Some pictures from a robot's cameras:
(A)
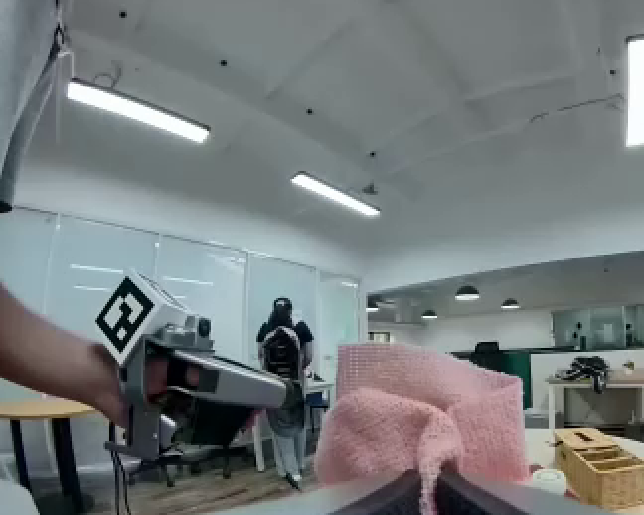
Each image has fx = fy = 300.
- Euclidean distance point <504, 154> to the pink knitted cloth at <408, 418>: 441 cm
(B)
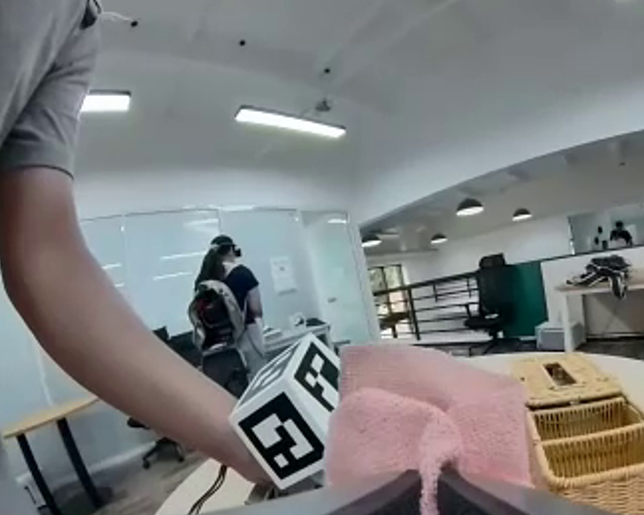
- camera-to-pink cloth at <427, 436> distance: 10 cm
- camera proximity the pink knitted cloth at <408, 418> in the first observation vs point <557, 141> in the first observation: The pink knitted cloth at <408, 418> in the first observation
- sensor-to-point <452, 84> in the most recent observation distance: 347 cm
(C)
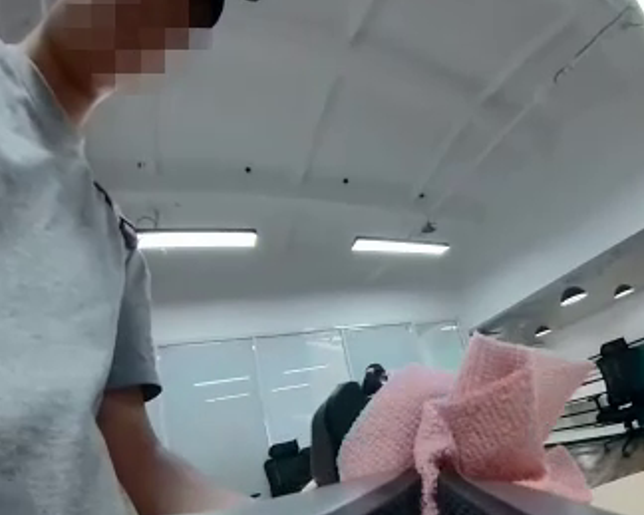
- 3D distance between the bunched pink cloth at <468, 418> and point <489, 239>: 465 cm
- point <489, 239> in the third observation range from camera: 405 cm
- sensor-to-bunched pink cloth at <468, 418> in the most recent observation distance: 9 cm
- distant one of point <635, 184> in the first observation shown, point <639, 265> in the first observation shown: Point <639, 265> in the first observation shown
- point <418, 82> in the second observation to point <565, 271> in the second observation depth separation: 145 cm
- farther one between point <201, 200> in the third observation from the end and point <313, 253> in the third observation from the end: Point <313, 253> in the third observation from the end
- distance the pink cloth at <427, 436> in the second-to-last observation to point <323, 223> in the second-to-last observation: 474 cm
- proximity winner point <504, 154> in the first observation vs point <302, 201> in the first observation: Point <504, 154> in the first observation
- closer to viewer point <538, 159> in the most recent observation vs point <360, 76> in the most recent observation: Point <360, 76> in the most recent observation
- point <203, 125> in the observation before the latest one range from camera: 406 cm
